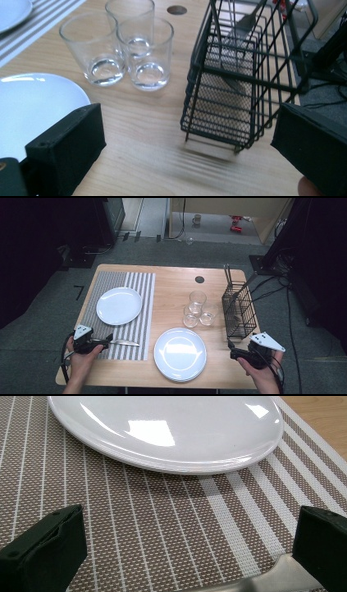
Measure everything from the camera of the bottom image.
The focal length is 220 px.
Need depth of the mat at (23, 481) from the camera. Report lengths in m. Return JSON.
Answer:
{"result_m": 0.132}
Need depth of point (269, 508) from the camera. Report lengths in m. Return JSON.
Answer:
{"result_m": 0.152}
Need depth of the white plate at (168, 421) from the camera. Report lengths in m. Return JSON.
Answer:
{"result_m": 0.190}
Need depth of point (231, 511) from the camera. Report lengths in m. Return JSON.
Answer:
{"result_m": 0.144}
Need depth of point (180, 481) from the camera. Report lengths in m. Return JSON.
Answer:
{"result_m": 0.153}
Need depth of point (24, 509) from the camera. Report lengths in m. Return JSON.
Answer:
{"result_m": 0.120}
